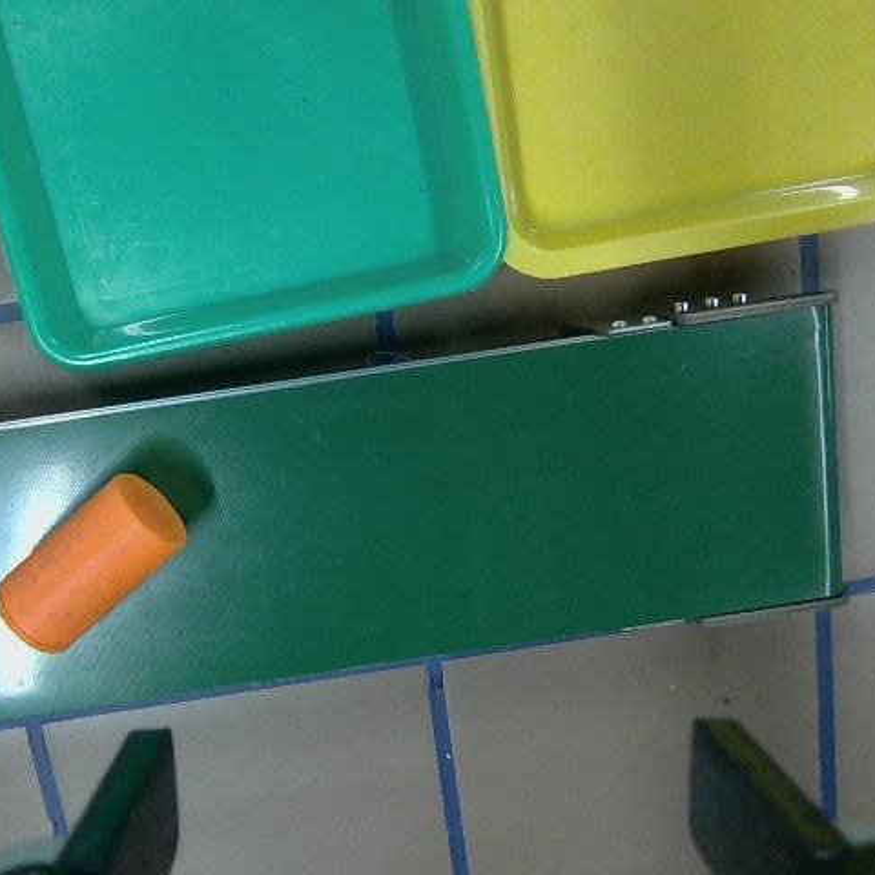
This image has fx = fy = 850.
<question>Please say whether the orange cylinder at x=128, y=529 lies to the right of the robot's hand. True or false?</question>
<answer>False</answer>
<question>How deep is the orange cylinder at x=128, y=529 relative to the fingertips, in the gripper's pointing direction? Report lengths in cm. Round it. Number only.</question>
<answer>22</answer>
